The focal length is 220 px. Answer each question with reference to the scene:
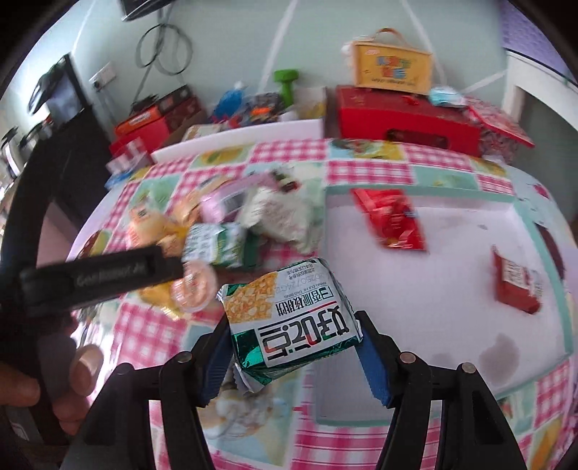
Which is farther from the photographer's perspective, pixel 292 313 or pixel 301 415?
pixel 301 415

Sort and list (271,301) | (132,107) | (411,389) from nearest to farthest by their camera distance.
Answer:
1. (411,389)
2. (271,301)
3. (132,107)

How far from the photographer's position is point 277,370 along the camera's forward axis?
0.296 ft

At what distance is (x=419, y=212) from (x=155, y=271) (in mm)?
267

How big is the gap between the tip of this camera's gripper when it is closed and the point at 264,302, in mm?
30

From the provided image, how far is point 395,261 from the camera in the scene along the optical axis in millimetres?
203

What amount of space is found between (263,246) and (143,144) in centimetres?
61.4

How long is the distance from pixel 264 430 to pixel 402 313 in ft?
0.501

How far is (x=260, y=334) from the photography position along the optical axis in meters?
0.097

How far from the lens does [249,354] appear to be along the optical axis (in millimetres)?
91

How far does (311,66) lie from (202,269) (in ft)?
2.088

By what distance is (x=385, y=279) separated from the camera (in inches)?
7.68

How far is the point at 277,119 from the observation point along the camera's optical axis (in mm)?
500

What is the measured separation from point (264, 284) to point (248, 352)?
3.6cm

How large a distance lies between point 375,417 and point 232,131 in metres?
0.481

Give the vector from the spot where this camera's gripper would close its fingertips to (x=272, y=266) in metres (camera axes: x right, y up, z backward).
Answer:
(-0.022, 0.024, -0.099)

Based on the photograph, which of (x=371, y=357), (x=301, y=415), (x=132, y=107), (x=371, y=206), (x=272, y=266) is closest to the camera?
(x=371, y=357)

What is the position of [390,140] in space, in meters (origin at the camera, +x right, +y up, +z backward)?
(0.199, 0.235, -0.380)

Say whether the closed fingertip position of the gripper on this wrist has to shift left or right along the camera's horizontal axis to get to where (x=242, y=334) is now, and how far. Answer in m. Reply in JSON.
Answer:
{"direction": "left", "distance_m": 0.024}

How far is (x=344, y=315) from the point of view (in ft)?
0.326

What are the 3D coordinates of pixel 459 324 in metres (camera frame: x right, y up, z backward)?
(0.151, -0.063, -0.152)

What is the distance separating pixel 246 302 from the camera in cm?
10.8

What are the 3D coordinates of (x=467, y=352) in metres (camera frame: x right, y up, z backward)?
(0.153, -0.085, -0.136)

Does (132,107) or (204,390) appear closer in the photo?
(204,390)

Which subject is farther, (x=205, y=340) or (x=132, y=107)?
(x=132, y=107)

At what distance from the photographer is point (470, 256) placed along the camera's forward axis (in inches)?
7.39

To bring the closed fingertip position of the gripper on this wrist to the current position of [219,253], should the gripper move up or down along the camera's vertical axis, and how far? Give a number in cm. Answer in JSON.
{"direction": "up", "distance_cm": 3.8}
